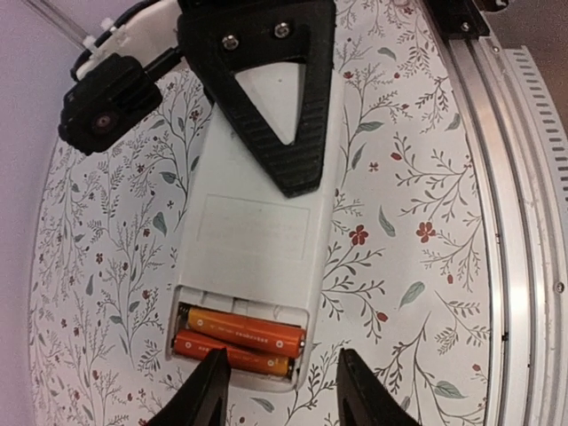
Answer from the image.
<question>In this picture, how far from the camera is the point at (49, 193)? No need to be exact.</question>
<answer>It's 47cm away.</answer>
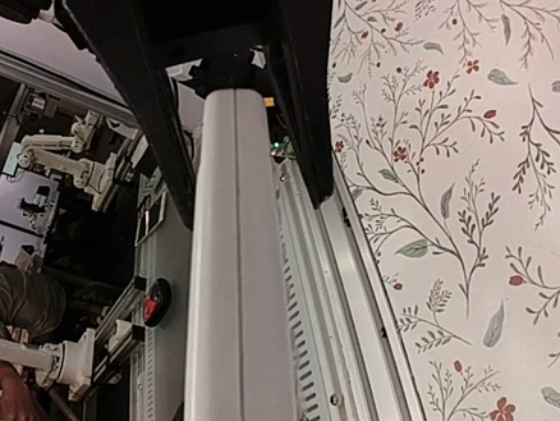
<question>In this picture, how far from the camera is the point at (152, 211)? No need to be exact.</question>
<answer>It's 91cm away.</answer>
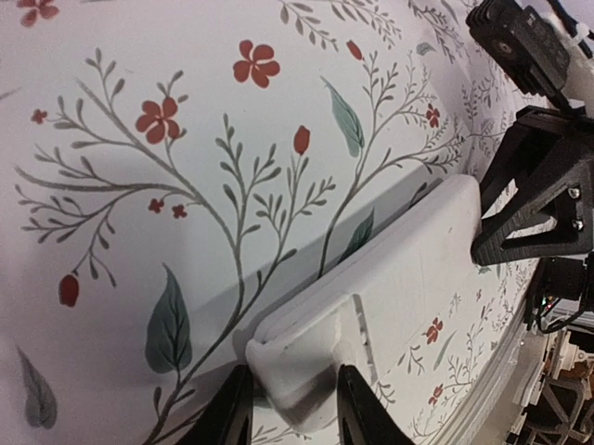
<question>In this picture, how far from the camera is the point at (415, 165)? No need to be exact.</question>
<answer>It's 14cm away.</answer>
